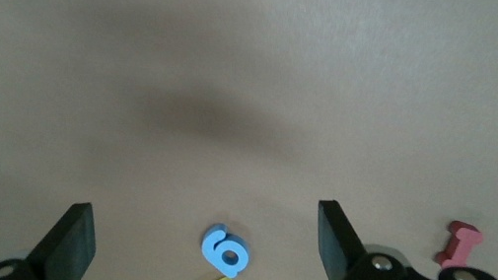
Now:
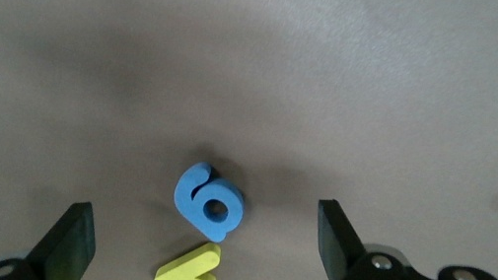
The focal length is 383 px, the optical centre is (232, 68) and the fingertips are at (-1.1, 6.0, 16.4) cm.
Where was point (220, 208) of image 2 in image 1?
[233, 256]
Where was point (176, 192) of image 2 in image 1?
[202, 245]
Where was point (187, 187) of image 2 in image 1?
[210, 242]
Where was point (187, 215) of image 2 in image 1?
[210, 260]
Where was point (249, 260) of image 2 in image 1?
out of view
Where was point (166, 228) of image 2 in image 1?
[196, 267]
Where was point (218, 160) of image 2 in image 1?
[231, 222]
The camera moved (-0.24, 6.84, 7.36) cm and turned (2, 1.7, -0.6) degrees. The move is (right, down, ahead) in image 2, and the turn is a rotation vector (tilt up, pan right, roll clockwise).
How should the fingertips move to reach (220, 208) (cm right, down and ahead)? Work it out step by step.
Match in image 1: (233, 256)
Lens distortion: small
Corrected for the turn = (233, 256) rotated by (-2, -1.7, 0.6) degrees = (219, 273)
Disparity in y = 273 - 208 = 65 px
Pixels from centre = 273 - 68 = 205 px
Depth = (focal length × move down - pixels from centre × move ahead) / disparity = (383 × 6.84 - 205 × 7.36) / 65 = (2619.72 - 1508.8) / 65 = 1110.92 / 65 = 17.1 cm
Right of the camera = (x - centre x) × depth / focal length = (220 - 232) × 17.1 / 383 = -0.5 cm
Down from the camera = (y - centre y) × depth / focal length = (208 - 68) × 17.1 / 383 = 6.3 cm
Offset = (right, down, depth) - fingertips = (-0.5, 6.3, 17.1) - (-1.1, 6.0, 16.4) = (0.6, 0.3, 0.7) cm
Between the fingers? maybe
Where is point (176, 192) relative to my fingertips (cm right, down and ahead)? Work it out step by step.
Match in image 1: (202, 245)
Lens distortion: small
Corrected for the turn = (202, 245) rotated by (-2, -1.7, 0.6) degrees = (188, 262)
Disparity in y = 262 - 192 = 70 px
Pixels from centre = 262 - 68 = 194 px
Depth = (focal length × move down - pixels from centre × move ahead) / disparity = (383 × 6.84 - 194 × 7.36) / 70 = (2619.72 - 1427.84) / 70 = 1191.88 / 70 = 17.0 cm
Right of the camera = (x - centre x) × depth / focal length = (176 - 232) × 17.0 / 383 = -2.5 cm
Down from the camera = (y - centre y) × depth / focal length = (192 - 68) × 17.0 / 383 = 5.5 cm
Offset = (right, down, depth) - fingertips = (-2.5, 5.5, 17.0) - (-1.1, 6.0, 16.4) = (-1.4, -0.5, 0.6) cm
Between the fingers? maybe
